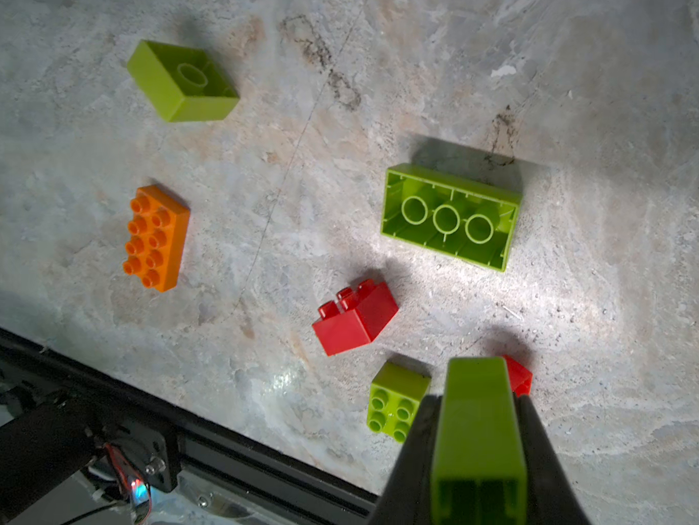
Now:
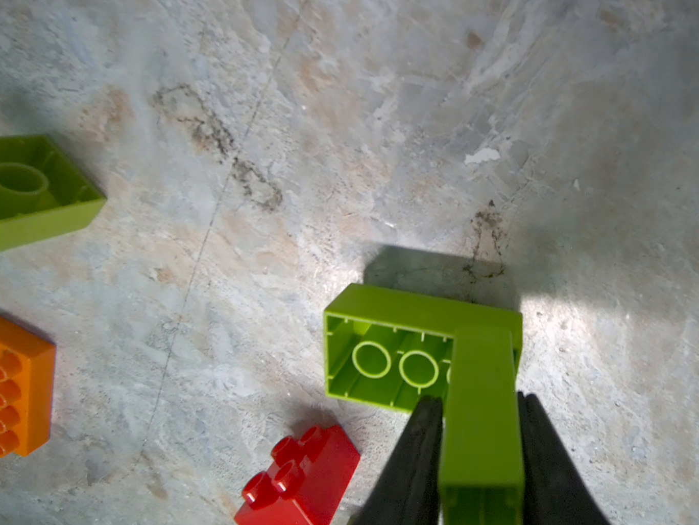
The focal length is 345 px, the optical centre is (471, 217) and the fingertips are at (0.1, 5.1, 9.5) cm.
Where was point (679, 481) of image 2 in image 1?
[639, 341]
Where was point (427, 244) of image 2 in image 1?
[459, 138]
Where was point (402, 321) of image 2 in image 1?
[439, 181]
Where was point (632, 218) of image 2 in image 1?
[610, 121]
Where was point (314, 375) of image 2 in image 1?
[370, 240]
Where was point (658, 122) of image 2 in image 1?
[631, 48]
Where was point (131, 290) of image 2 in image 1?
[248, 168]
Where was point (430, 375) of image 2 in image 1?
[453, 225]
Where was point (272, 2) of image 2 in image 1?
out of view
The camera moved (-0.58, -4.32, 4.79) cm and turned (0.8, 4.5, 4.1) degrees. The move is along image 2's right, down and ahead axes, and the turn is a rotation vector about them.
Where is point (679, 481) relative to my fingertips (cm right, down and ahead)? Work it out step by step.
In image 1: (639, 341)
Lens distortion: small
Corrected for the turn = (639, 341) rotated by (-0.8, -4.5, -4.1) degrees = (616, 331)
Shift in y = 331 - 481 = -150 px
Pixels from centre = 331 - 217 = 114 px
Depth = (focal length · move down - pixels from centre · move ahead) / shift = (345 · (-4.32) - 114 · 4.79) / (-150) = (-1490.4 - 546.06) / (-150) = -2036.46 / (-150) = 13.6 cm
Right of the camera ≈ 8.2 cm
Down from the camera ≈ 9.7 cm
Offset = (right, down, depth) - fingertips = (8.2, 9.7, 13.6) - (0.1, 5.1, 9.5) = (8.1, 4.6, 4.1) cm
Would closing now pinch that exact spot? no
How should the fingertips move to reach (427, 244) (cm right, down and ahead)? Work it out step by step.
In image 1: (459, 138)
Lens distortion: small, but non-square pixels can throw off triangulation
Depth by eye ≈ 12.6 cm
Right of the camera = (x - centre x) · depth / focal length = (427 - 471) · 12.6 / 345 = -1.6 cm
Down from the camera = (y - centre y) · depth / focal length = (244 - 217) · 12.6 / 345 = 1.0 cm
Offset = (right, down, depth) - fingertips = (-1.6, 1.0, 12.6) - (0.1, 5.1, 9.5) = (-1.7, -4.1, 3.1) cm
Would closing now pinch that exact spot? no
